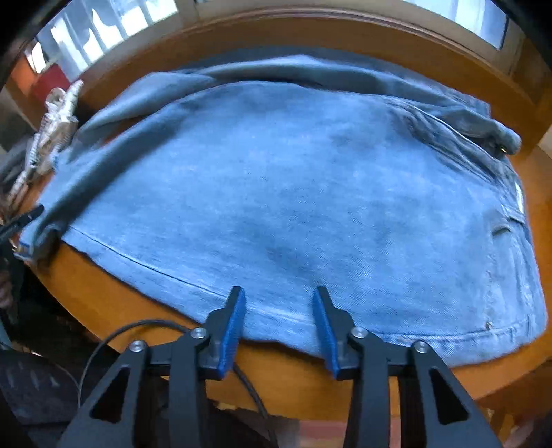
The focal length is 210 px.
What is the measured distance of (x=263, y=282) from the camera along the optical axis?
0.362ft

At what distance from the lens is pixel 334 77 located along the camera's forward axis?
0.17 metres

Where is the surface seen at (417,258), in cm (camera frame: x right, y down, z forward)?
(8.5, 1.4, 10.7)

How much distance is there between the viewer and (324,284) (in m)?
0.11

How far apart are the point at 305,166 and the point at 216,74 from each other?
0.18 metres

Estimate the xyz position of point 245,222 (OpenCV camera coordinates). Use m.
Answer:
(-0.018, -0.008, 0.125)

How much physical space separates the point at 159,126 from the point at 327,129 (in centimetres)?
15.8

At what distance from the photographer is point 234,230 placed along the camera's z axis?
123 mm

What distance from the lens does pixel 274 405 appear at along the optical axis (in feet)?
0.28

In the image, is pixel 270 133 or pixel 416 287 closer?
pixel 416 287

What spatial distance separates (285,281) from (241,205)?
2.14 inches

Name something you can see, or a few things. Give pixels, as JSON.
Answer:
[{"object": "black cable", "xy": [150, 323]}]

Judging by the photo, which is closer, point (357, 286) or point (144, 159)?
point (357, 286)

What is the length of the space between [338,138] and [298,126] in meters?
0.03

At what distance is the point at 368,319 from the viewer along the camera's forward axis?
0.10m

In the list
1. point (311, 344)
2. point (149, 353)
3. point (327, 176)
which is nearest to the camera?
point (149, 353)

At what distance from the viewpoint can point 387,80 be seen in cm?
16.1

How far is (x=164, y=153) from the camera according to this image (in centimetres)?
16.4
